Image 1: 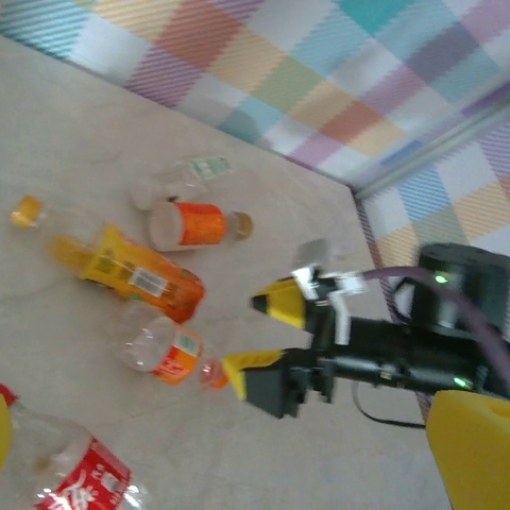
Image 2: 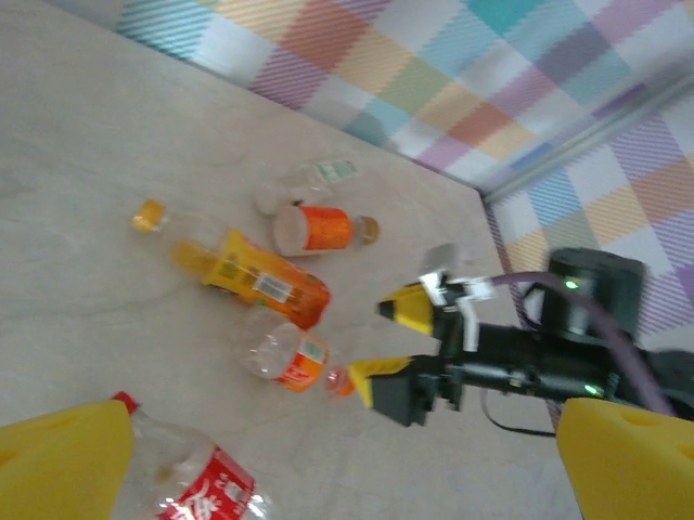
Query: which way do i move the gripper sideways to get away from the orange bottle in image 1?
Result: Right.
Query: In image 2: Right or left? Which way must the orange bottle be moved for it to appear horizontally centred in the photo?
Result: Right.
